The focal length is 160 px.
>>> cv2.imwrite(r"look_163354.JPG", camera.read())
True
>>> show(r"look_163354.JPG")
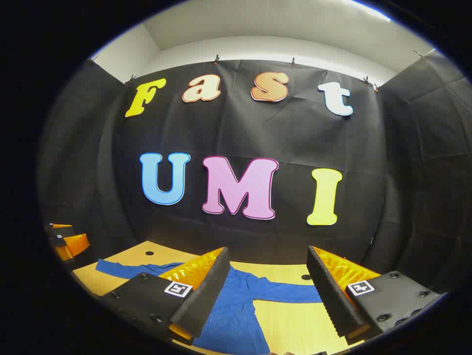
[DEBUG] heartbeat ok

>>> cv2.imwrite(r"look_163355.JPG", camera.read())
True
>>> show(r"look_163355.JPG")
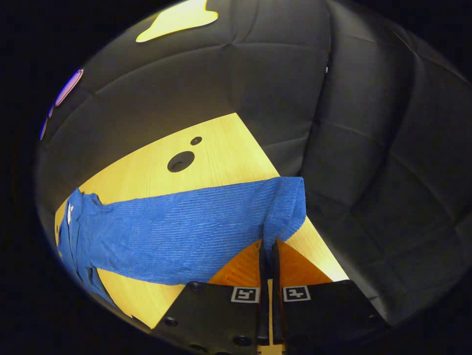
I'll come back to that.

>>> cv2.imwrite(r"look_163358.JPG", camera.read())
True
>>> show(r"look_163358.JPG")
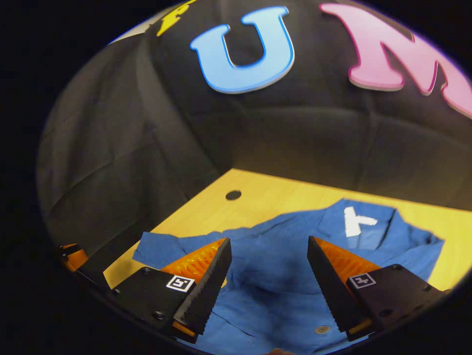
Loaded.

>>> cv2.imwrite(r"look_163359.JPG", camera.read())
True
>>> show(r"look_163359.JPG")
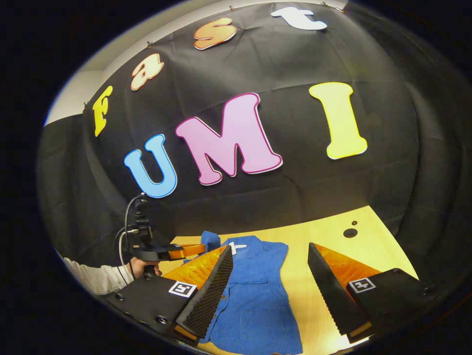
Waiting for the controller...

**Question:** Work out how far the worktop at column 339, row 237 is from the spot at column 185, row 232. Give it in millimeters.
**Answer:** 815 mm

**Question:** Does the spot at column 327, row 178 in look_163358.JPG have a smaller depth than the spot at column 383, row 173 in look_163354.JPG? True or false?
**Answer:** True

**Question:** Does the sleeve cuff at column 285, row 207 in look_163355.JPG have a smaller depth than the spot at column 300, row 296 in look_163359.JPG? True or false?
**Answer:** True

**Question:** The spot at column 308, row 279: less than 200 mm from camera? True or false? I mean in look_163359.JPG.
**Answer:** False

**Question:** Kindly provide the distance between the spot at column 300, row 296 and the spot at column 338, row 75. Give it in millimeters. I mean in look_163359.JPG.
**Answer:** 823 mm

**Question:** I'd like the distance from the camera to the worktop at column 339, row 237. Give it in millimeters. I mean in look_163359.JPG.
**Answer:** 454 mm

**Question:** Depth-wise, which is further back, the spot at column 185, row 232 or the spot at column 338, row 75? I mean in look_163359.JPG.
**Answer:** The spot at column 185, row 232

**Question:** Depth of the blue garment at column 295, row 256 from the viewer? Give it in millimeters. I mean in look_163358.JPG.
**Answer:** 249 mm

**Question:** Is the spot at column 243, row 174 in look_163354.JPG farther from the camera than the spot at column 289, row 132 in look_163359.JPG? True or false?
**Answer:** True

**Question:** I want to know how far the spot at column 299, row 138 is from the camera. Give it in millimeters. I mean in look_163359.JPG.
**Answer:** 479 mm

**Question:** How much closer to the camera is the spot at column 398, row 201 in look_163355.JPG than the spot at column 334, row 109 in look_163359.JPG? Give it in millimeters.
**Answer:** 121 mm

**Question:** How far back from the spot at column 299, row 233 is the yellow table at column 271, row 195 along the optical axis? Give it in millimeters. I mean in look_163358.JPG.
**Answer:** 158 mm

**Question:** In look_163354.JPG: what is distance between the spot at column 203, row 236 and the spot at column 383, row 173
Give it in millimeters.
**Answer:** 1110 mm

